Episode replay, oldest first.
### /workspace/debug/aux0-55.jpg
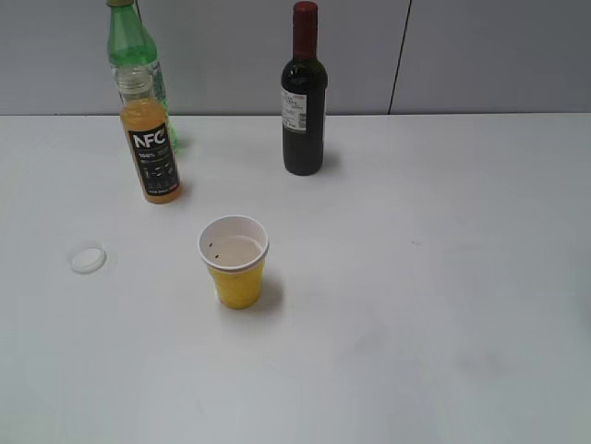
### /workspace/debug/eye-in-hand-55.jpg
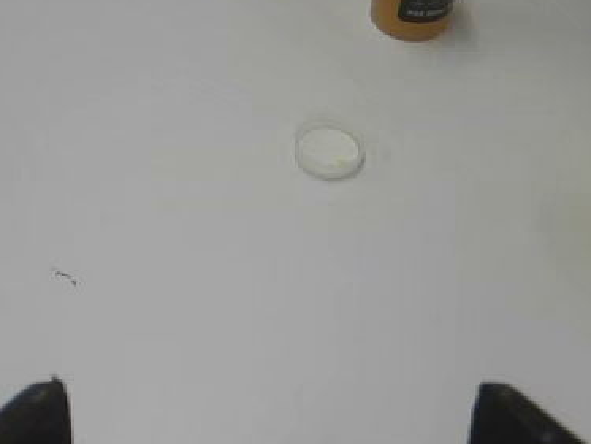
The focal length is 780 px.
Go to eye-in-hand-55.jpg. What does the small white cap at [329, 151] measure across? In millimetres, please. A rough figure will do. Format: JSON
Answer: {"answer_mm": 40}
